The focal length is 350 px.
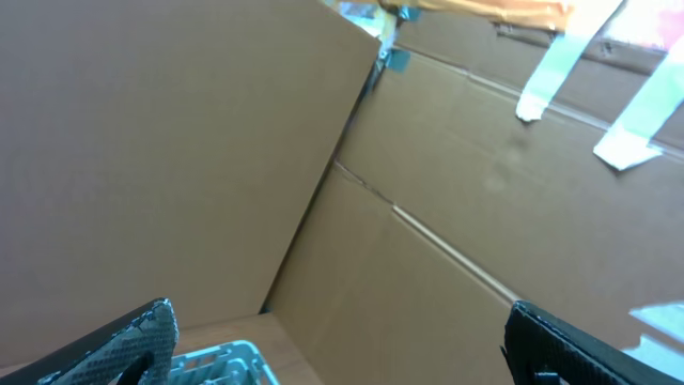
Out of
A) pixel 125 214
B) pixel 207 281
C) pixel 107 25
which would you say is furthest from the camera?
pixel 207 281

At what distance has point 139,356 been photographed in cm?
7.9

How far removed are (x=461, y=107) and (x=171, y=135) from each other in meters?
0.50

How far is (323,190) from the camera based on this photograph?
0.86 m

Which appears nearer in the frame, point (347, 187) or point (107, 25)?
point (107, 25)

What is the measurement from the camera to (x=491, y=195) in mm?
594

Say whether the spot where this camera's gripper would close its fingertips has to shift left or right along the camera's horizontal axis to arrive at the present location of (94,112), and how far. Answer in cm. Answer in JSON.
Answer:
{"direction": "left", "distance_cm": 32.7}

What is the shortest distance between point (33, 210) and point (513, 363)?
0.61m

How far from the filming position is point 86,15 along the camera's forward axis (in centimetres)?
40.7

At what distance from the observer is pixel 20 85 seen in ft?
1.32

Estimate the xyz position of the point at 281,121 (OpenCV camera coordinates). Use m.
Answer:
(-0.106, -0.129, 0.641)

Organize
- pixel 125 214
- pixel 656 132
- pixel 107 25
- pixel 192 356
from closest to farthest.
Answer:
pixel 107 25 → pixel 656 132 → pixel 125 214 → pixel 192 356

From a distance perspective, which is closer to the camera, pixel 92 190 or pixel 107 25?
pixel 107 25

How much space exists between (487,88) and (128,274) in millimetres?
720

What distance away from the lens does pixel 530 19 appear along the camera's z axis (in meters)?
0.56

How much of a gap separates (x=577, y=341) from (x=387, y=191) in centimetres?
66.8

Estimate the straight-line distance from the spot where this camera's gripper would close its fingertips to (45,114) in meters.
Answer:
0.52

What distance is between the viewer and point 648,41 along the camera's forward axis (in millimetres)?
470

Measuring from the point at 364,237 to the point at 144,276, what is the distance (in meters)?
0.44

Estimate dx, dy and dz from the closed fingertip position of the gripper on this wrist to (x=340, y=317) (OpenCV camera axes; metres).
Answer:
(0.004, 0.253, 0.697)

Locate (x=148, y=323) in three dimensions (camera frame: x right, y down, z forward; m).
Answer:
(-0.046, 0.032, 0.083)

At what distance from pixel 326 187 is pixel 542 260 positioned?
484 millimetres

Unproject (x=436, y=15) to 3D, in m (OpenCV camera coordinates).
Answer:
(0.195, -0.350, 0.687)

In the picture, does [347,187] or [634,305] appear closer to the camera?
[634,305]

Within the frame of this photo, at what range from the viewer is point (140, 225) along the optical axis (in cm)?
58.1

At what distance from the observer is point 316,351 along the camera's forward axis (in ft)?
2.73

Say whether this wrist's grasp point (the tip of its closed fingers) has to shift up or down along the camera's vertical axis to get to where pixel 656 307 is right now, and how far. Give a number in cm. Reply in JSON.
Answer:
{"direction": "down", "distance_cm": 11.6}
